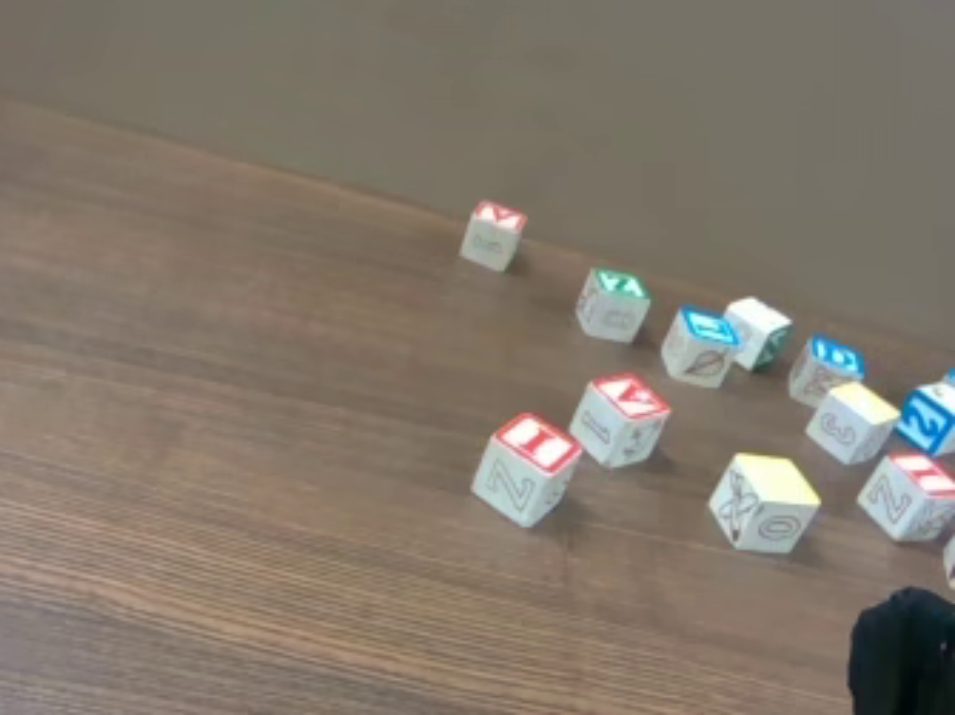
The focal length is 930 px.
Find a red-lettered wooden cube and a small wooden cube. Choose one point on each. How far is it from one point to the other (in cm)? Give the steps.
Red-lettered wooden cube: at (528, 462), depth ~ 36.7 cm
Small wooden cube: at (850, 423), depth ~ 48.3 cm
Gap across the image ~ 18.1 cm
Depth gap = 48.3 - 36.7 = 11.6 cm
Distance = sqrt(gap across the image**2 + depth gap**2) = sqrt(18.1**2 + 11.6**2) = 21.5 cm
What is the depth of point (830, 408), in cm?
49.2
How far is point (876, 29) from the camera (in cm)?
55.5
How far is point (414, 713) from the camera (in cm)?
28.6
